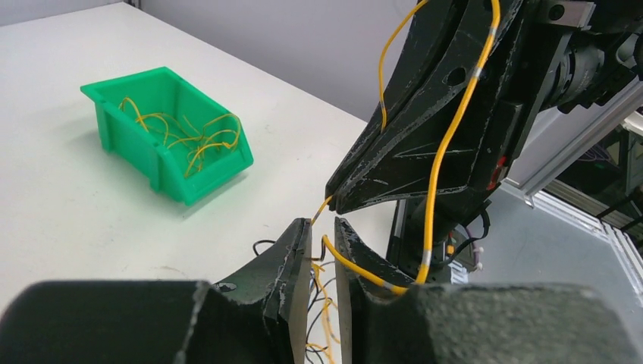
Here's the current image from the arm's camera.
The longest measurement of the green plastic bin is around 18.9 cm.
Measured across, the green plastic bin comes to 13.1 cm.
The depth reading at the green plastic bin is 46.9 cm.
